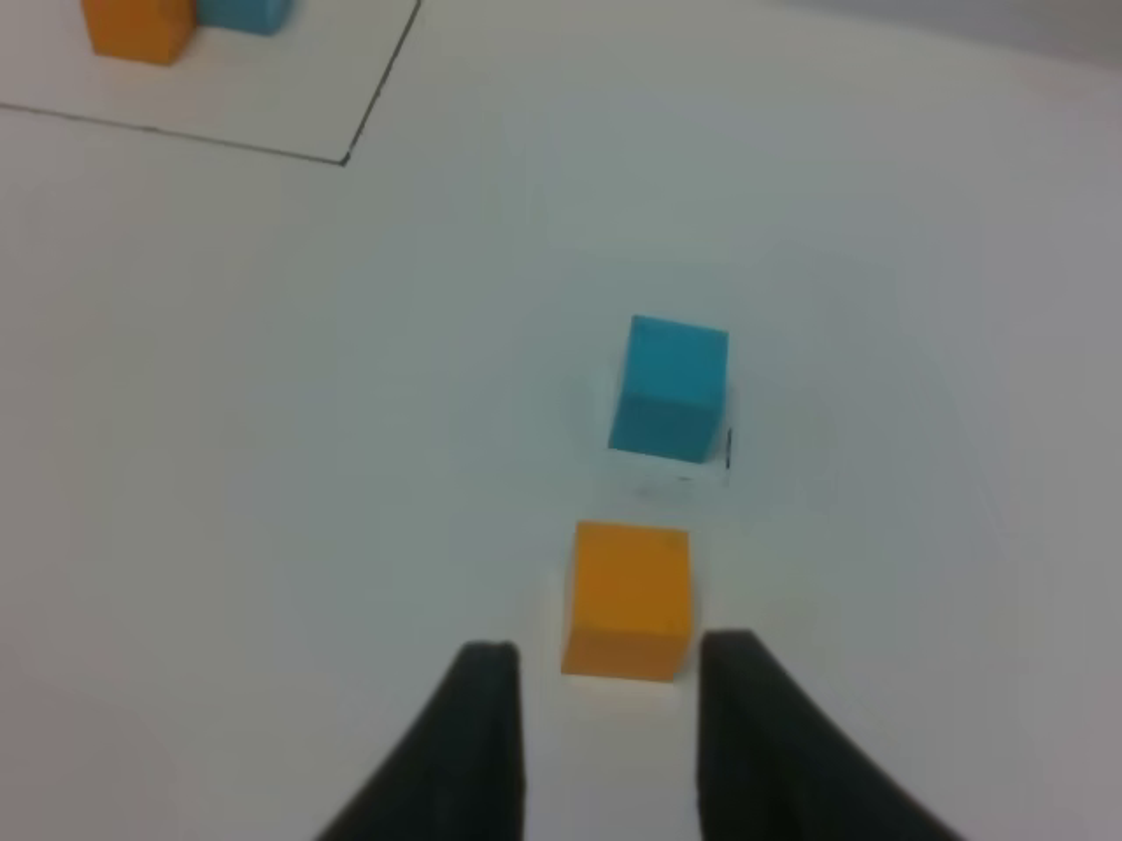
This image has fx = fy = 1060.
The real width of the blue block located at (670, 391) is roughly 1.6 inches.
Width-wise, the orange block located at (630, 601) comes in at 1.6 inches.
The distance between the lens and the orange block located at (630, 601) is 13.8 inches.
